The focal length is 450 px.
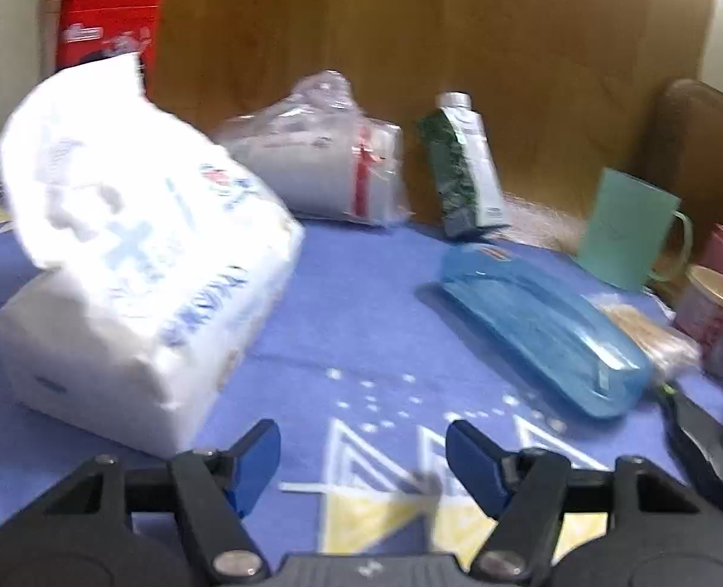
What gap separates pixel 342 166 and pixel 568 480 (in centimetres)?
29.1

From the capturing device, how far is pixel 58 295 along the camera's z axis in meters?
0.113

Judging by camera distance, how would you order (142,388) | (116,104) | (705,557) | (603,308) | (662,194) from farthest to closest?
(662,194), (603,308), (116,104), (142,388), (705,557)

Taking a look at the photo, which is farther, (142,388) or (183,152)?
(183,152)

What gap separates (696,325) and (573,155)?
23.7cm

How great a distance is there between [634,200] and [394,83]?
247mm

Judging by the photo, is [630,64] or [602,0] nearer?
[602,0]

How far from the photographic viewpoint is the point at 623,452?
6.77 inches

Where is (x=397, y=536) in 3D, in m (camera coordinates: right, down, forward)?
(0.012, 0.079, 0.129)

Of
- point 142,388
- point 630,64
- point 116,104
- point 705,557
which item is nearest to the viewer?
point 705,557

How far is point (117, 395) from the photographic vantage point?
12.5 cm

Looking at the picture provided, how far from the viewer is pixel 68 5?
219 millimetres

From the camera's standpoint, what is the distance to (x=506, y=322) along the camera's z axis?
23.5 centimetres

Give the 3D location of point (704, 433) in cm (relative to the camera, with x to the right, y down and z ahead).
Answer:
(17.2, 6.7, 16.8)

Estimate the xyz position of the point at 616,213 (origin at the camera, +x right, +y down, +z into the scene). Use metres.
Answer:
(0.223, -0.073, 0.344)

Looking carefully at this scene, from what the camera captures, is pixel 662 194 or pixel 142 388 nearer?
pixel 142 388

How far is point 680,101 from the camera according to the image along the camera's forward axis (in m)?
0.354

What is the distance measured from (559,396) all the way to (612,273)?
21.2cm

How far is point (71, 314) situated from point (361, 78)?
1.201ft

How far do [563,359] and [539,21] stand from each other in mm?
342

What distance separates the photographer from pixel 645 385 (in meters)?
0.199

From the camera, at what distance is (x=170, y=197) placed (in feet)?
0.538

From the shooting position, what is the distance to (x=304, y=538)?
0.408 feet
